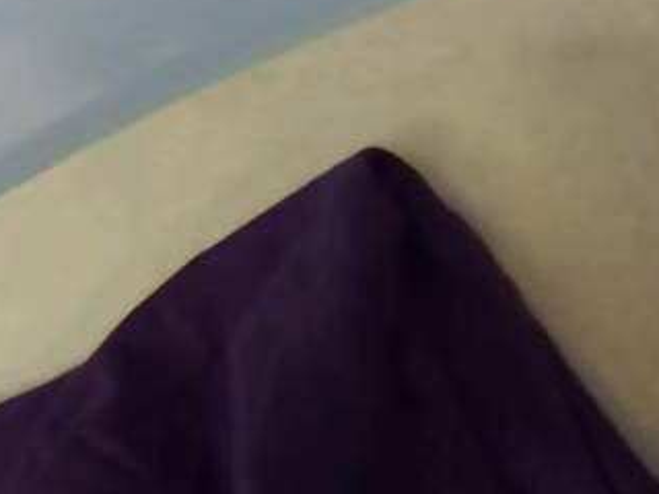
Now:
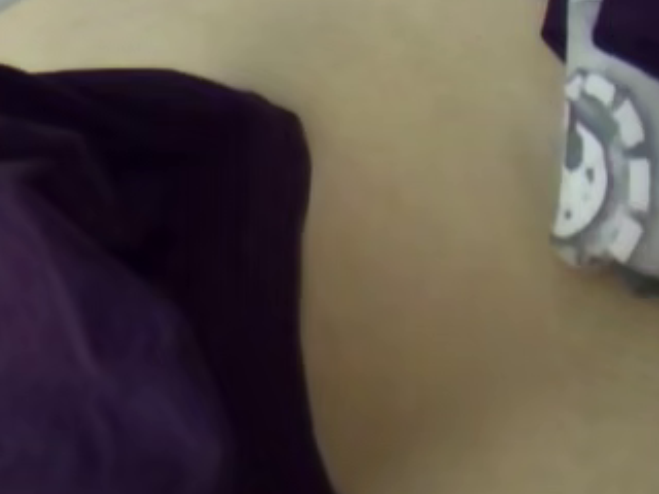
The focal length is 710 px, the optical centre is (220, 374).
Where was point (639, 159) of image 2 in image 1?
out of view
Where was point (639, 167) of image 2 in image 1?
out of view
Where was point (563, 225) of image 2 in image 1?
out of view
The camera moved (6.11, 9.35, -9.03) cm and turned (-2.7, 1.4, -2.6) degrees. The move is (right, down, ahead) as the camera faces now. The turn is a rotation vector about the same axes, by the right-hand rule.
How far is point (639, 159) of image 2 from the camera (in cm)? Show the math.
Match in image 1: out of view, so can't triangulate
Depth by eye ≈ 14.0 cm
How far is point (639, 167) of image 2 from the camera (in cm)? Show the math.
Match in image 1: out of view, so can't triangulate
Depth by eye ≈ 14.1 cm
